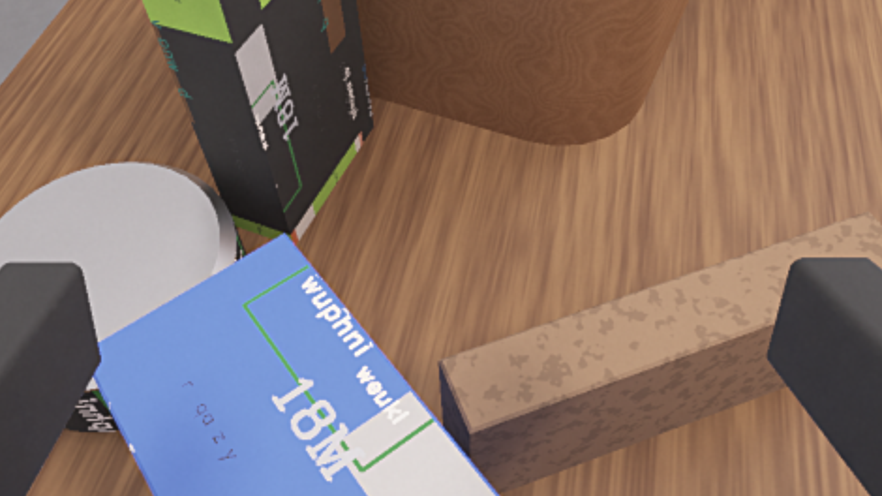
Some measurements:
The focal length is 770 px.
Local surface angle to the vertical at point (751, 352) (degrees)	0°
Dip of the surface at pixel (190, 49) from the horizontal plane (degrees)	90°
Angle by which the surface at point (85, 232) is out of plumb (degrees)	90°
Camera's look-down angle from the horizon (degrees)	53°
